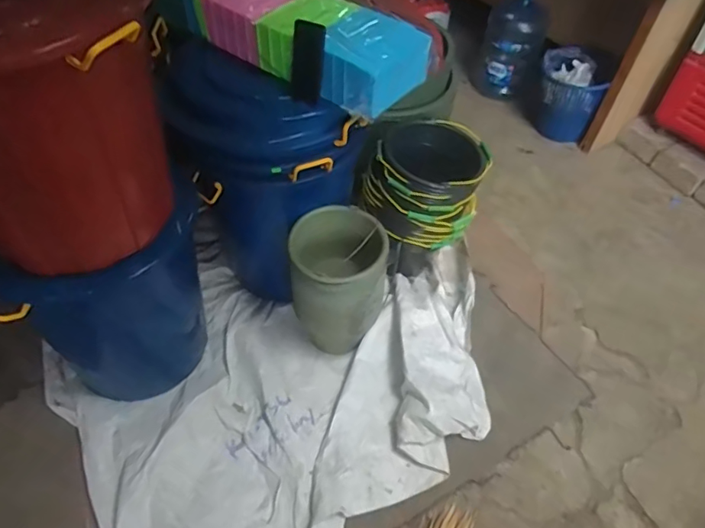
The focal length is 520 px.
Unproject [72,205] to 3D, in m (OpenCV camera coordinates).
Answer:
(-0.611, -0.127, 1.130)

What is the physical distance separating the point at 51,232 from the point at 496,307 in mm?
1253

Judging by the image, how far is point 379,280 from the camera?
1279mm

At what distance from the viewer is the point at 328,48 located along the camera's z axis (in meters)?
1.090

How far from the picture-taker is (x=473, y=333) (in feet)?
5.205

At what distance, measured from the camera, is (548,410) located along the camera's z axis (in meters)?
1.444

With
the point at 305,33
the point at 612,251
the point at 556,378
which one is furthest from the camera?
the point at 612,251

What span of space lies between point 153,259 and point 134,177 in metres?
0.179

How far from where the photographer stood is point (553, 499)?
4.234ft

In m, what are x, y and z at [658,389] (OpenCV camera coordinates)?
(0.871, 0.359, 1.510)

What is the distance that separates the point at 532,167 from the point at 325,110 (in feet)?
3.818

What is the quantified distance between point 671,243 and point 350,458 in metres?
1.327

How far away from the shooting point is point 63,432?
4.233 feet

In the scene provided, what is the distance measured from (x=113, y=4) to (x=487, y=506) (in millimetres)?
1306

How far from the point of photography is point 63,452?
4.129ft

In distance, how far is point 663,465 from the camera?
1367 millimetres

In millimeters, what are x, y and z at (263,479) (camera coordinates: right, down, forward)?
(-219, 534, 1279)

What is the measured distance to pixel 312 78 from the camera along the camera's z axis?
1.164 m

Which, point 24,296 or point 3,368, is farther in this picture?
point 3,368

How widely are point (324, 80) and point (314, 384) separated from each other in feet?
2.587

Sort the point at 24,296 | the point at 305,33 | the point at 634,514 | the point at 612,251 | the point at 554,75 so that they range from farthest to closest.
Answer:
1. the point at 554,75
2. the point at 612,251
3. the point at 634,514
4. the point at 305,33
5. the point at 24,296

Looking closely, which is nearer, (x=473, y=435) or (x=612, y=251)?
(x=473, y=435)

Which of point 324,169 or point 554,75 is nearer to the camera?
point 324,169
